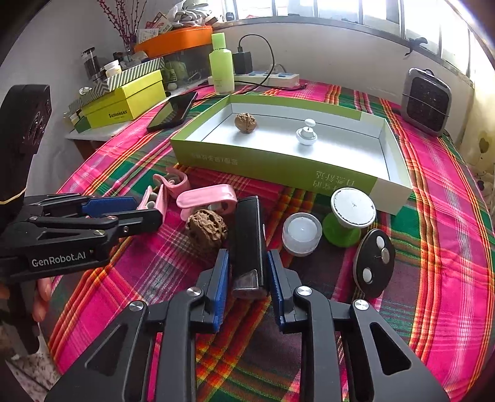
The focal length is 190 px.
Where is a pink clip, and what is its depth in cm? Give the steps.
Position in the image: (219, 198)
Opposite edges: (179, 207), (236, 196)
Size in the image = √((236 - 179)² + (207 - 196)²) = 58 px
Physical size ≈ 4.4 cm
Distance from the camera = focal length × physical size / size in the image = 190 × 4.4 / 58 = 14.4 cm
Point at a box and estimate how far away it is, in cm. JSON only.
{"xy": [129, 101], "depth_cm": 34.3}
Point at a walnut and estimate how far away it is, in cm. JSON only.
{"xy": [244, 121], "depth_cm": 22.5}
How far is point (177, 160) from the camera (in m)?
0.212
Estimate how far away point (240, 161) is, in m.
0.170
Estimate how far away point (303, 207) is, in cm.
15.5
